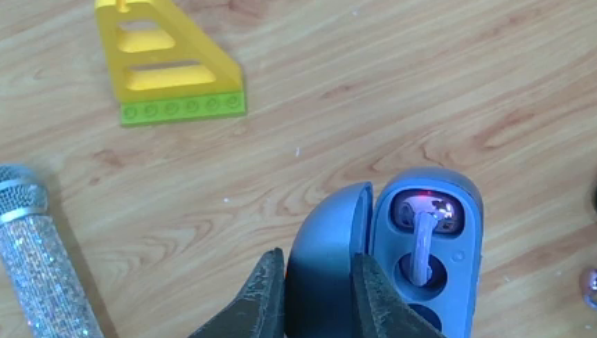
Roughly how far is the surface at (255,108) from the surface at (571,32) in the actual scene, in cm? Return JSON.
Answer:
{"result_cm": 25.5}
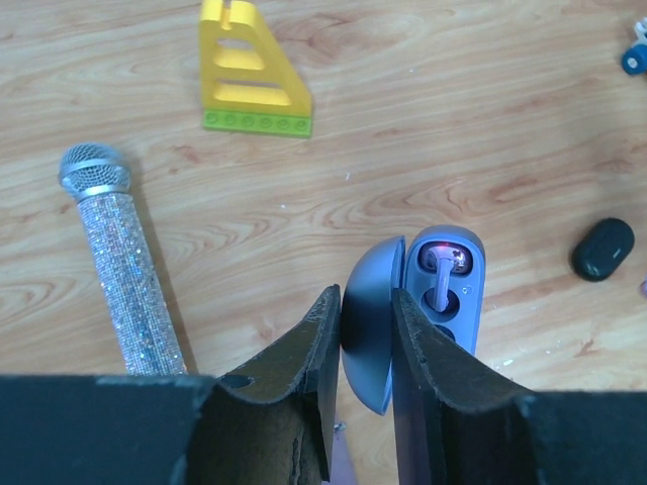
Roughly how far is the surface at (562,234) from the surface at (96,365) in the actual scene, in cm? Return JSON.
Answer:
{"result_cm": 42.4}
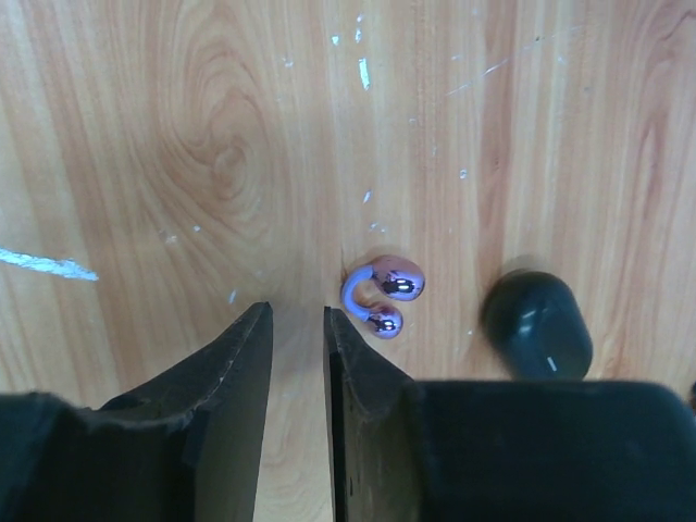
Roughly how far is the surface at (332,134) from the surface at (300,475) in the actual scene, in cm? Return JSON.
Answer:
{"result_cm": 13.0}
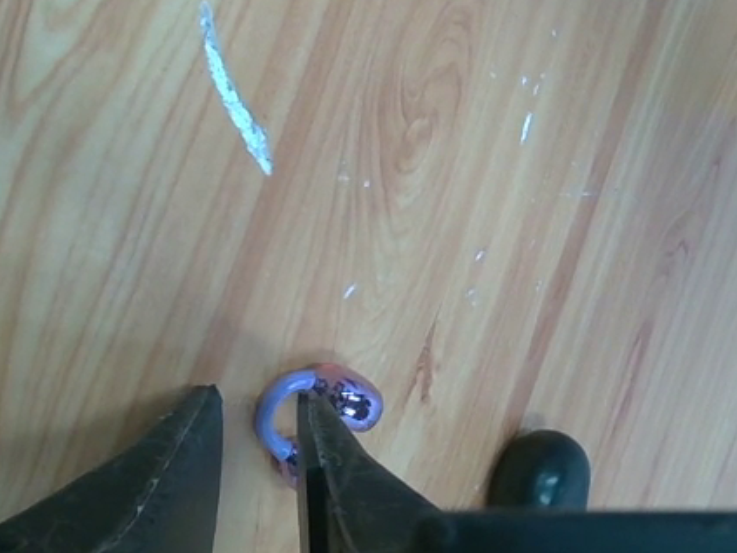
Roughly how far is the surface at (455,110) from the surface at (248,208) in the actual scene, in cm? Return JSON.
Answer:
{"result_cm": 7.0}
